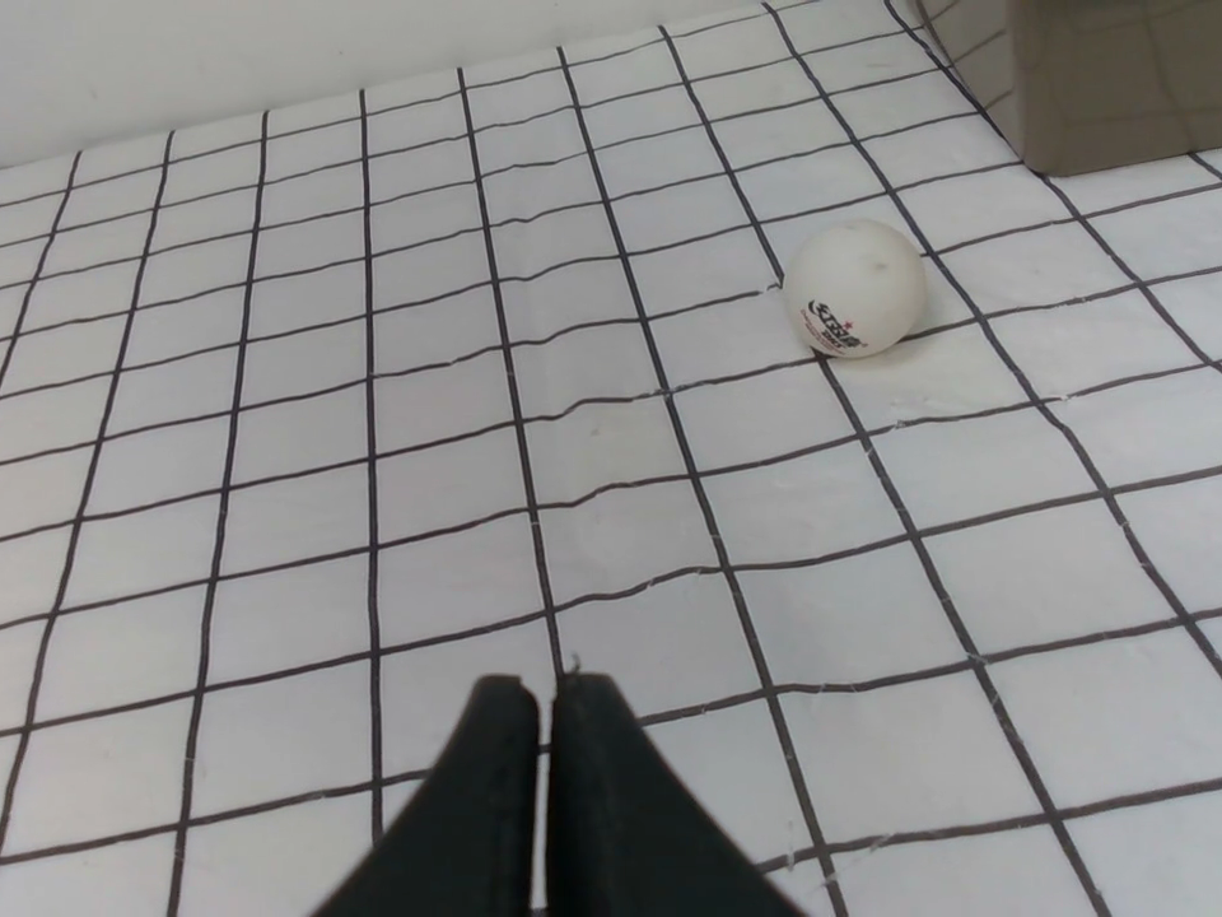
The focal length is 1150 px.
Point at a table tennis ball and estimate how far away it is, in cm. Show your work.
Pixel: (854, 278)
Endpoints: (789, 315), (920, 264)
Size in pixels = √((920 - 789)² + (315 - 264)²) = 141 px
True size ≈ 3.8 cm
Distance = focal length × true size / size in pixels = 1150 × 3.8 / 141 = 31.0 cm
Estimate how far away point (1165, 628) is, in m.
0.258
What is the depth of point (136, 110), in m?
0.546
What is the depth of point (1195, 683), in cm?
24.7
